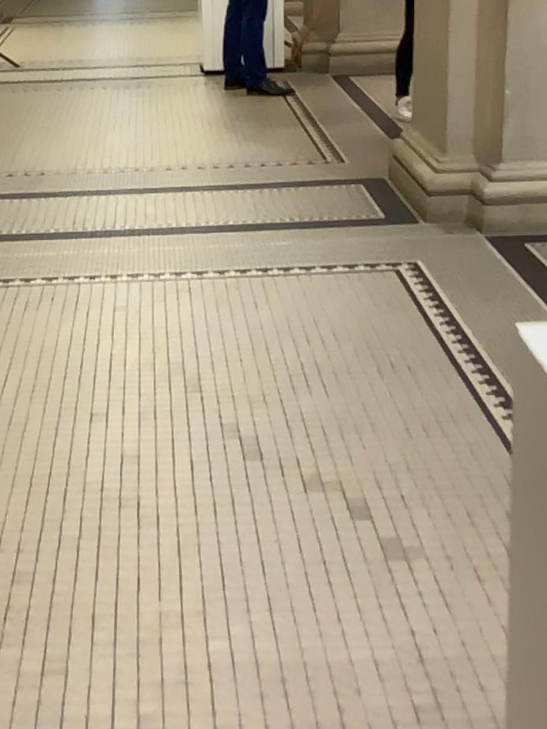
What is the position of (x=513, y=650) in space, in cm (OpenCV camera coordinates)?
(23, 28, 131)

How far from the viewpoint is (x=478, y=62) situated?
494 centimetres

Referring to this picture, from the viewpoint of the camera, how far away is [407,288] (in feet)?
14.6

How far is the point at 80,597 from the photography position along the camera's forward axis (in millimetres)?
2665

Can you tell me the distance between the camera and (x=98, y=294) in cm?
446

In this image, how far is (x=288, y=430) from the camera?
3.42 meters

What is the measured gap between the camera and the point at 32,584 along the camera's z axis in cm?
270

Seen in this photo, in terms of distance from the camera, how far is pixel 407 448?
3.33 m

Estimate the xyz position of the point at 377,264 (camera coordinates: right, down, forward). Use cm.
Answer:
(38, -37, 471)

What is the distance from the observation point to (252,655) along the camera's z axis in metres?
2.49

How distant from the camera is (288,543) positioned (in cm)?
288
